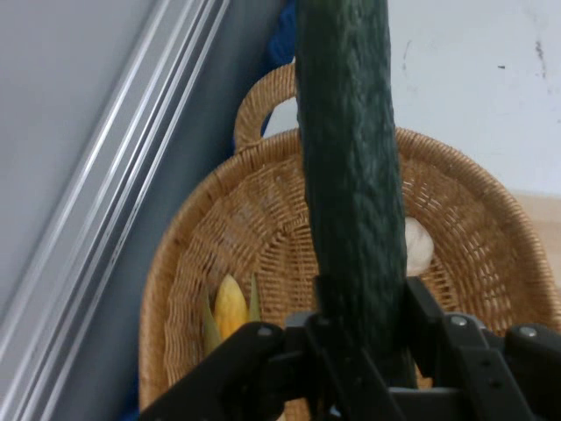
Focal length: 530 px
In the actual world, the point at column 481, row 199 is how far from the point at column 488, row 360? ~0.276 m.
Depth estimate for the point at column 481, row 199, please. ~0.365 m.
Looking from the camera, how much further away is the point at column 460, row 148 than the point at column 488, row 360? ~0.327 m.
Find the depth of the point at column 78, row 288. ~0.438 m.
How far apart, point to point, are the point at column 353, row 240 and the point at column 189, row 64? ~0.407 m.
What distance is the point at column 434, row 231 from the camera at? ~0.401 m.
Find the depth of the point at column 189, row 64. ~0.511 m.
